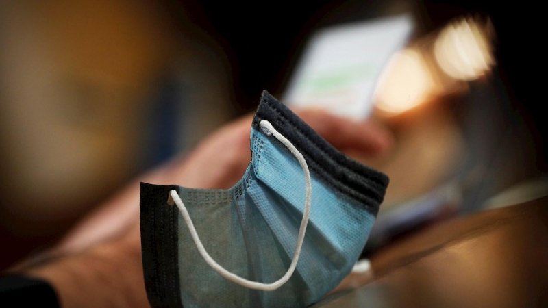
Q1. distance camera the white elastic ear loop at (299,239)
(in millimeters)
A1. Its depth is about 443 millimeters.

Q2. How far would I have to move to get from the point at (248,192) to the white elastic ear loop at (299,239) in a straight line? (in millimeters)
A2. Somewhere around 42 millimeters.

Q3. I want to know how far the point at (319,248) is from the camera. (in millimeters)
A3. 465 millimeters, roughly.

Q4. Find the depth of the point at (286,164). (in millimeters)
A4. 454 millimeters.

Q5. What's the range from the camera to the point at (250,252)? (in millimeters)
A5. I'd estimate 453 millimeters.

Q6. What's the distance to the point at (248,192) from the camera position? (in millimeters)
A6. 449 millimeters from the camera.

